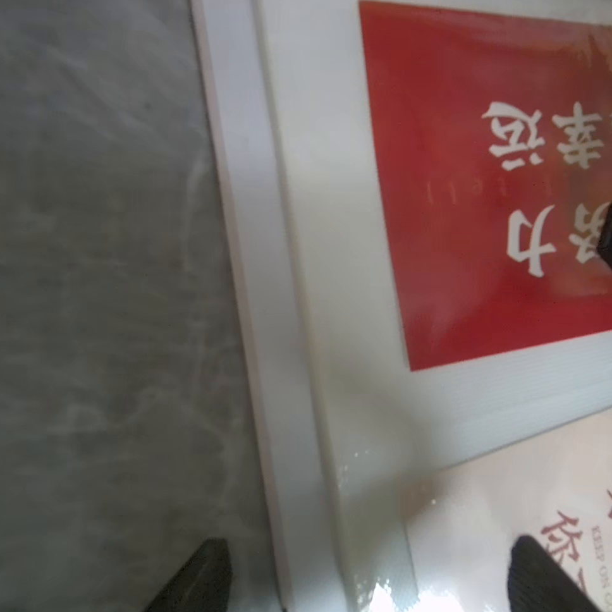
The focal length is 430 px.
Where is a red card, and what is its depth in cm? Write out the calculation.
Location: (532, 121)
Edges: (537, 19), (576, 336)
Apparent size = √((576 - 537)² + (336 - 19)²) = 319 px
Real size ≈ 9.7 cm
Depth = focal length × real size / apparent size = 430 × 9.7 / 319 = 13.1 cm
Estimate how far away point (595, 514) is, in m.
0.13
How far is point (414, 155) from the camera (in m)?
0.12
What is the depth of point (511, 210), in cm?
12.7
